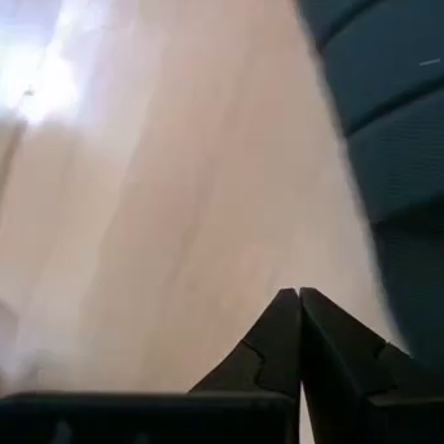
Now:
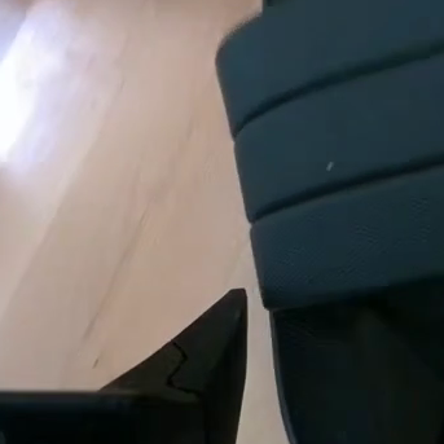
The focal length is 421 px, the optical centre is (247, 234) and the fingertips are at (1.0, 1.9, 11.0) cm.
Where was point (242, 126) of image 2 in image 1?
[332, 34]
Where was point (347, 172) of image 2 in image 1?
[443, 66]
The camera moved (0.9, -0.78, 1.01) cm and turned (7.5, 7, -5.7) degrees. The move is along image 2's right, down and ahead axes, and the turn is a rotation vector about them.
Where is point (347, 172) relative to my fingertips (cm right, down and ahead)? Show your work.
Match in image 1: (443, 66)
Lens distortion: too large to triangulate
Depth: about 9.3 cm
Right of the camera = (x - centre x) * depth / focal length = (347 - 247) * 9.3 / 421 = 2.2 cm
Down from the camera = (y - centre y) * depth / focal length = (172 - 234) * 9.3 / 421 = -1.4 cm
Offset = (right, down, depth) - fingertips = (2.2, -1.4, 9.3) - (1.0, 1.9, 11.0) = (1.2, -3.3, -1.7) cm
Between the fingers? no
